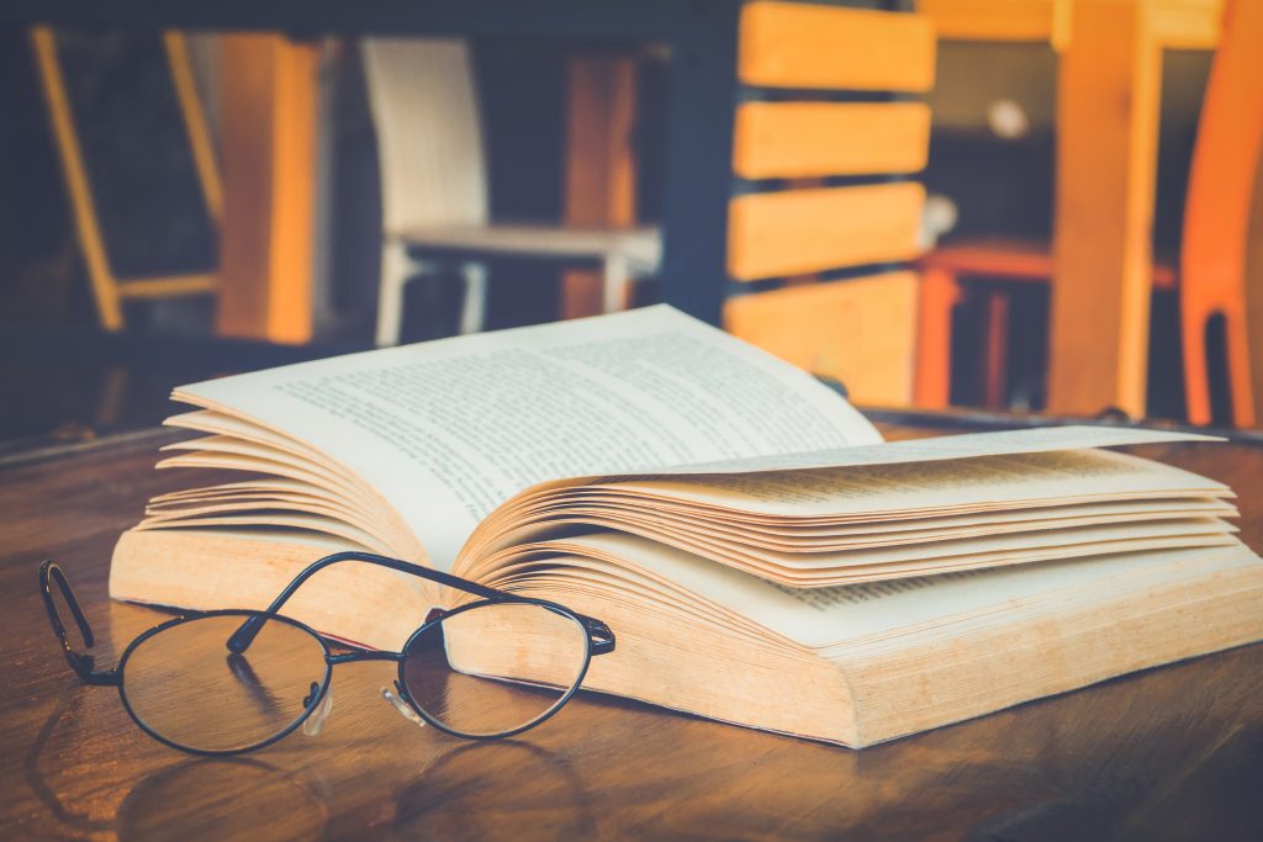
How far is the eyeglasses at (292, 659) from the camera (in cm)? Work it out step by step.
Edges: (64, 659), (614, 641)
Physical size ≈ 12.6 cm
Apparent size = sqrt((614 - 64)^2 + (659 - 641)^2) = 550 px
Focal length ≈ 2950 px
Depth = focal length * physical size / apparent size = 2950 * 12.6 / 550 = 67.6 cm
